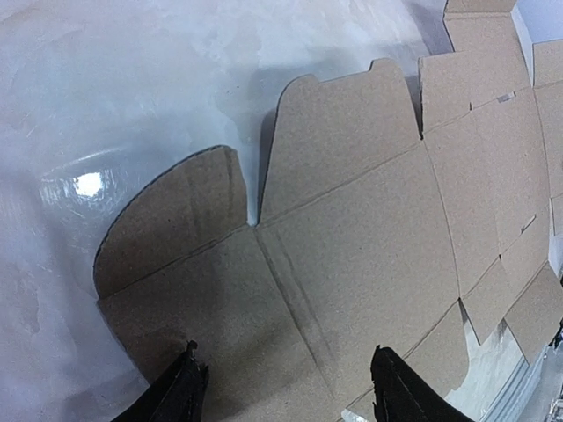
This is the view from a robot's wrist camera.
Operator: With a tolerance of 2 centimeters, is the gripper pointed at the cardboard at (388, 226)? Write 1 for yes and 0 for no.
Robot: 0
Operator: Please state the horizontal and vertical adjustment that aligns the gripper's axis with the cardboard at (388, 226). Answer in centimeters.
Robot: Right by 4.7 centimeters and up by 2.2 centimeters.
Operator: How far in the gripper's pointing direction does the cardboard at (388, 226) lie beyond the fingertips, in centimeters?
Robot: 5.5 centimeters.
